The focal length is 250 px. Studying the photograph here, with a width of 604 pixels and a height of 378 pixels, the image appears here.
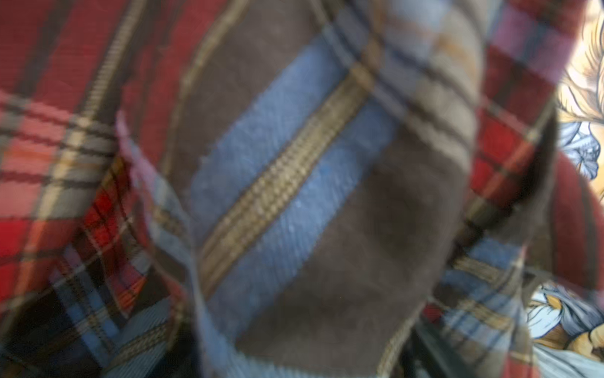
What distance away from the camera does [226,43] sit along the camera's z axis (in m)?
0.048

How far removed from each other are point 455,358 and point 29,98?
0.119 m

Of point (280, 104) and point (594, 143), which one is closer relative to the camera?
point (280, 104)

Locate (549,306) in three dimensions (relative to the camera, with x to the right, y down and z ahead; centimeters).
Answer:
(37.8, 16.7, 37.3)

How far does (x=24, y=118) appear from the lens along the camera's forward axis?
0.061m

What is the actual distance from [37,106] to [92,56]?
0.056ft

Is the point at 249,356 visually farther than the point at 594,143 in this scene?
No

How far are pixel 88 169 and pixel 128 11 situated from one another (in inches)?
1.66

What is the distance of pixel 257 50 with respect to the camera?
0.048m

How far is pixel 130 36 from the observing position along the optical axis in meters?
0.060

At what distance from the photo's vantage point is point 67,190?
0.073m

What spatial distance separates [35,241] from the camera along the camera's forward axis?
7.0 centimetres

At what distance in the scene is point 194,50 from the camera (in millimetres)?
49

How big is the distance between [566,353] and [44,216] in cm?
59.3

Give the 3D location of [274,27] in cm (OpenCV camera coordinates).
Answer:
(-0.5, -2.9, 4.8)

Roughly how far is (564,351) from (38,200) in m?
0.593

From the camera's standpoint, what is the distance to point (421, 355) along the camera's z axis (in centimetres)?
6.7

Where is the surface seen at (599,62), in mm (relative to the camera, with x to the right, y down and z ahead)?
(425, -169, 330)

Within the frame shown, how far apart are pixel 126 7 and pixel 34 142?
0.124 feet

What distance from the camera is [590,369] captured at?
0.357 m

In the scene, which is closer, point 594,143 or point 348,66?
point 348,66
